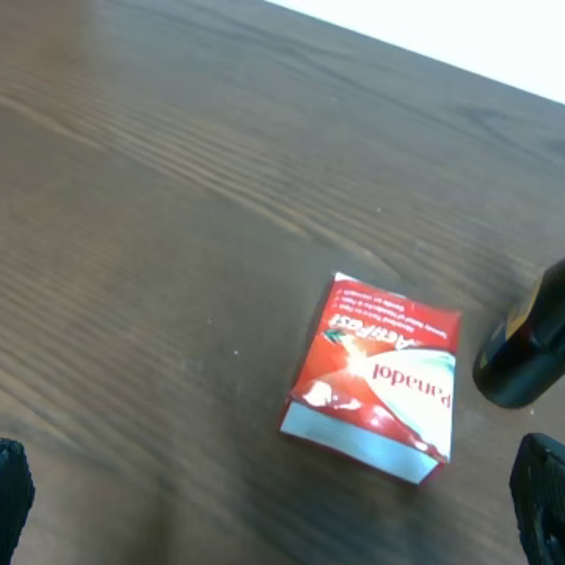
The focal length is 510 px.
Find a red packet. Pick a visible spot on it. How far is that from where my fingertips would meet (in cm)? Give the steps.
Where the fingertips would meet: at (254, 464), depth ≈ 9.5 cm
Red packet: at (372, 394), depth ≈ 22.1 cm
Ahead = object depth − fingertip depth = 22.1 − 9.5 = 12.6 cm
Right of the fingertips ≈ 5.0 cm
Down from the fingertips ≈ 1.4 cm
Distance = √(ahead² + right² + down²) = √(12.6² + 5.0² + 1.4²) = 13.6 cm
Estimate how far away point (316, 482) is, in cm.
22.6
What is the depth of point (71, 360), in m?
0.25
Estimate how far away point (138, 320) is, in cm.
26.9
